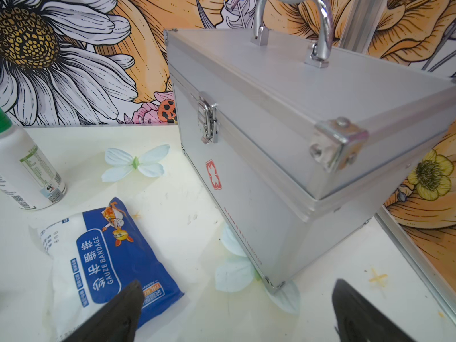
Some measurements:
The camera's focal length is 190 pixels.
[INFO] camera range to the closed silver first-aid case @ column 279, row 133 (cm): 10.5
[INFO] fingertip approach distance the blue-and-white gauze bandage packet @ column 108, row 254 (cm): 6.1
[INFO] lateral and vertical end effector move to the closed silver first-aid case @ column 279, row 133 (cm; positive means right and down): +2.2, -6.2
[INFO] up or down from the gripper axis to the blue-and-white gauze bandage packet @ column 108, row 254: down
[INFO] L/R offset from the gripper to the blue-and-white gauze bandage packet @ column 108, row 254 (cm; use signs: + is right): -11.6
